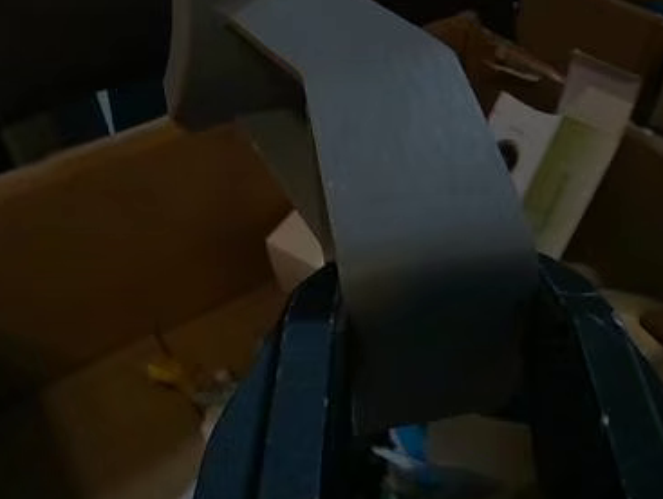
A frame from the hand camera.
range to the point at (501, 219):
9 centimeters.
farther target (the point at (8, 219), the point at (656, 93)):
The point at (656, 93).
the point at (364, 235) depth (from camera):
9 centimeters.
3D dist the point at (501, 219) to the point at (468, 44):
45 centimeters.
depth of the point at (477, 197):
9 centimeters.
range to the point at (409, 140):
10 centimeters.
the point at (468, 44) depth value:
51 centimeters.
